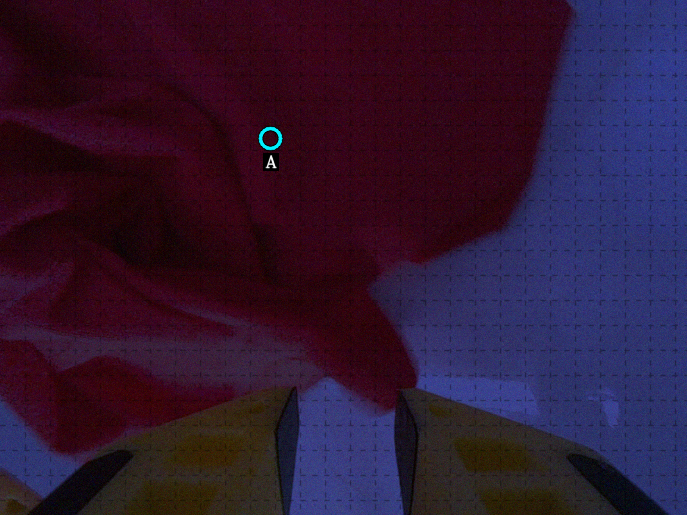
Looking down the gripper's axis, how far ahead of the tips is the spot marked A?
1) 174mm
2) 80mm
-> 2) 80mm
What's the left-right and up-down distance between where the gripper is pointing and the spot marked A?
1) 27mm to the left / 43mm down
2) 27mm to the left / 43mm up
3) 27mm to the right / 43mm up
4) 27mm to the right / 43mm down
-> 2) 27mm to the left / 43mm up
